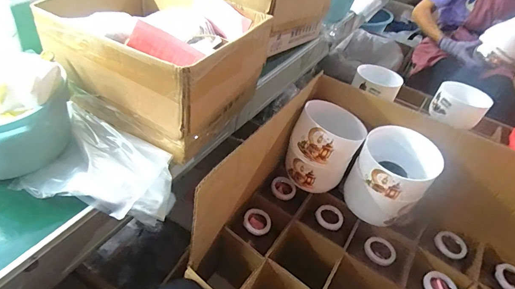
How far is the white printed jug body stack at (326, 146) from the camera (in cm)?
69.9
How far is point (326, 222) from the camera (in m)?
0.679
